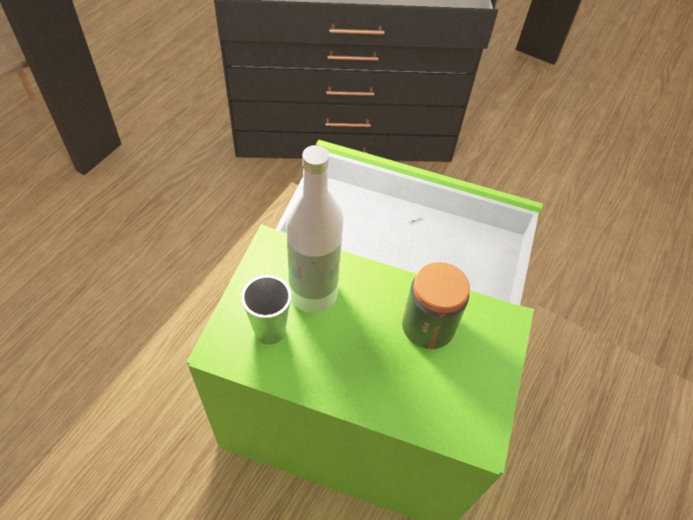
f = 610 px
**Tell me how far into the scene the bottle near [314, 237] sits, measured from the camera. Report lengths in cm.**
77.2 centimetres

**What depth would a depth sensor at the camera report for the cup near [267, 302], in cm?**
88.5 centimetres

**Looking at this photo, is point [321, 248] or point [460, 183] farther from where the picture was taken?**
point [460, 183]

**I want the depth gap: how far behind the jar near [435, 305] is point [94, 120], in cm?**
148.4 centimetres

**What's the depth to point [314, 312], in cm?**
92.5 centimetres

